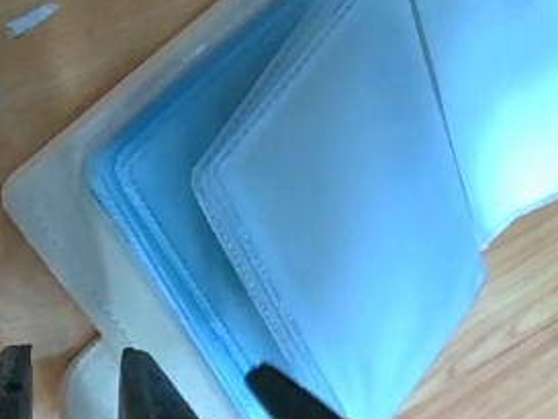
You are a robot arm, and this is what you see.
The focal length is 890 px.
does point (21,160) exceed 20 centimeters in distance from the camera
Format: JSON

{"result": false}

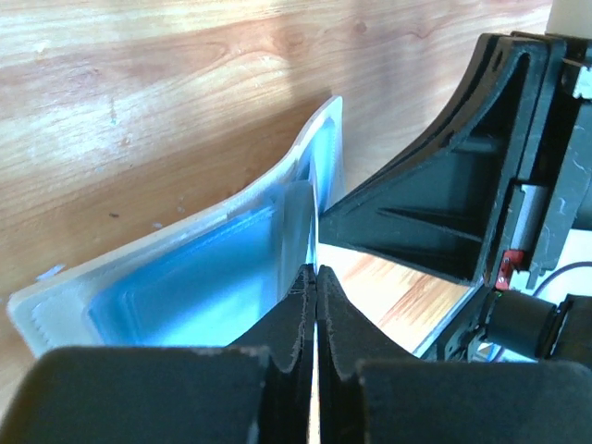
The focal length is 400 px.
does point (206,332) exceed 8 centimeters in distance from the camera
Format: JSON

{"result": true}

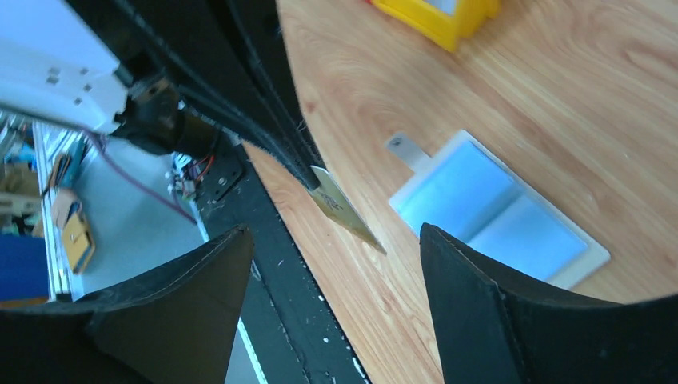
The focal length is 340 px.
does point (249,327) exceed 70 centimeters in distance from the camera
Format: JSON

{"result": false}

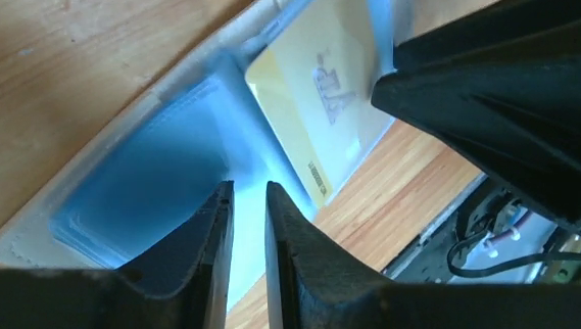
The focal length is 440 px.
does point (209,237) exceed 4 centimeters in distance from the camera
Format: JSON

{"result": true}

